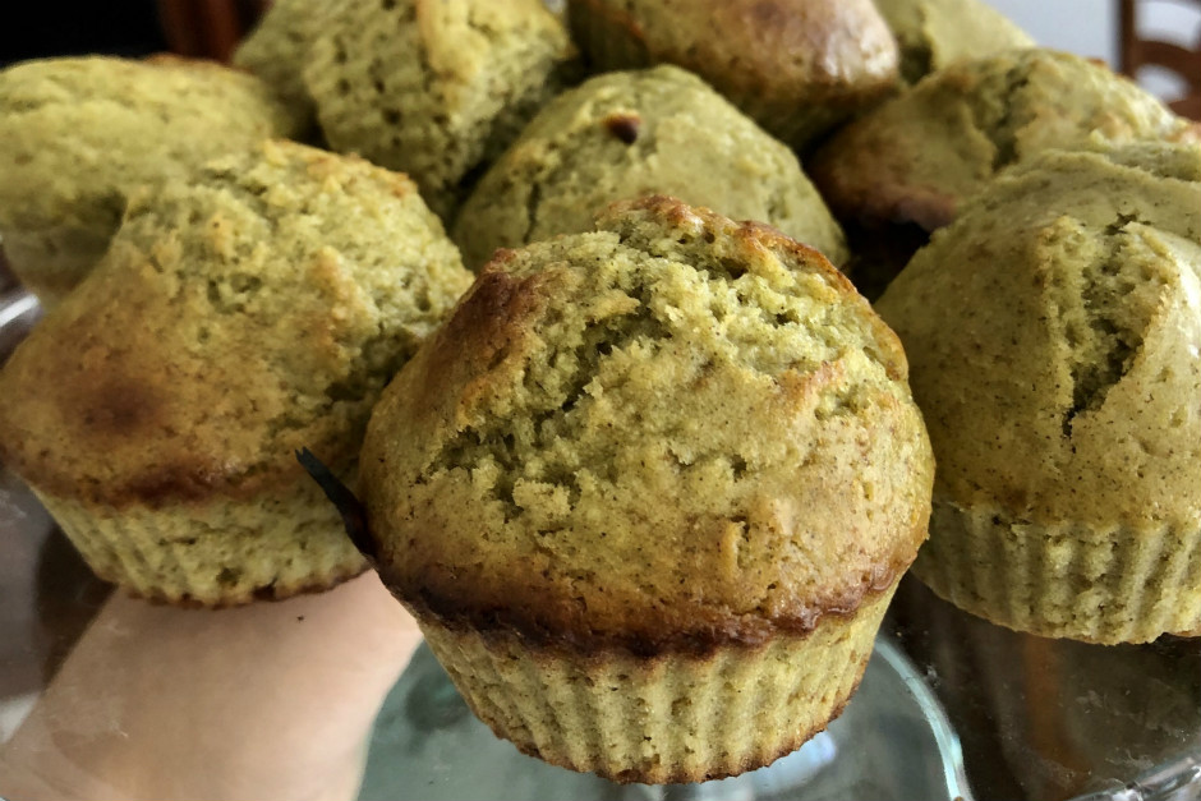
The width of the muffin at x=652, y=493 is 6.8 centimeters.
